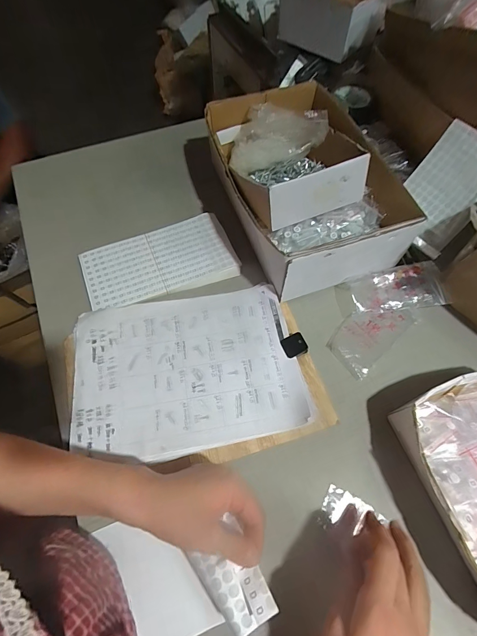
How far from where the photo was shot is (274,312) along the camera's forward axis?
0.474 m

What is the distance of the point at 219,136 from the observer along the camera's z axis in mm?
557

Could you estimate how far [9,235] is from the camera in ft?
3.639

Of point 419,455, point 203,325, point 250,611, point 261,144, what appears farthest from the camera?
point 261,144

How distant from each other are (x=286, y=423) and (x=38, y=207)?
2.987 feet

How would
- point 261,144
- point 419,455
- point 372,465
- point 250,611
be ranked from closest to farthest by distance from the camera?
point 250,611 → point 419,455 → point 372,465 → point 261,144

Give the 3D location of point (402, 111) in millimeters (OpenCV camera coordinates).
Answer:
(298, -376, 600)

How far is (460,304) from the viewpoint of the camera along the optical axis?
474 mm

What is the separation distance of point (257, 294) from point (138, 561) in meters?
0.353

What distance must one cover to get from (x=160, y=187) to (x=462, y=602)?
2.776 feet

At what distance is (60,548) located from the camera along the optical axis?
12.02 inches

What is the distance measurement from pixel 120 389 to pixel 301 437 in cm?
24.0

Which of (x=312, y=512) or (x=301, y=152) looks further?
(x=301, y=152)

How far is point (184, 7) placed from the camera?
1.337 meters

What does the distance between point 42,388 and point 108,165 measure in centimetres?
106.1

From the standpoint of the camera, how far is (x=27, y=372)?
133.9 cm

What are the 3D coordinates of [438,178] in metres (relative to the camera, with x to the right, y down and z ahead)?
(0.322, -0.224, 0.529)

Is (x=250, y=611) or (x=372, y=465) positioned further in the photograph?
(x=372, y=465)

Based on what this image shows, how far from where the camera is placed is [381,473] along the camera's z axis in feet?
1.285

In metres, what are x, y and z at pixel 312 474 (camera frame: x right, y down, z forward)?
(0.089, 0.186, 0.393)

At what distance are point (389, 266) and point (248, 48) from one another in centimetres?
70.9

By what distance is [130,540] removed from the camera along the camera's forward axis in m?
0.364

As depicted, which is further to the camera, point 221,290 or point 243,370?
point 221,290
